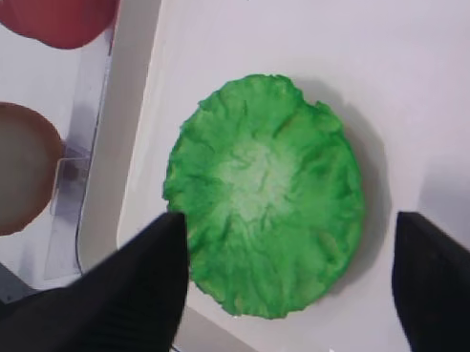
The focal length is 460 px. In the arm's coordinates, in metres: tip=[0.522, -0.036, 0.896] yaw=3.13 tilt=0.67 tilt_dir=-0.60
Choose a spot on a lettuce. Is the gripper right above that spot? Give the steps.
Lettuce: at (265, 195)
Where the gripper would land: (418, 196)
Offset right in the image ~ -0.065 m
Offset up in the image ~ -0.002 m
Image right, in the arm's axes = (cos(yaw), sin(yaw)) = (cos(3.13), sin(3.13)) = (-1.000, 0.012)
Image up, in the arm's axes = (-sin(yaw), cos(yaw)) = (-0.012, -1.000)
Move = offset right * image right + offset up * image up = -0.065 * (-1.000, 0.012) + (-0.002) * (-0.012, -1.000) = (0.065, 0.001) m
Target = tip + move = (0.522, -0.036) + (0.065, 0.001) = (0.587, -0.035) m
Distance to move = sqrt(0.065**2 + 0.001**2) = 0.065 m
Lined up (within 0.02 m)? 0.065 >= 0.02, so no
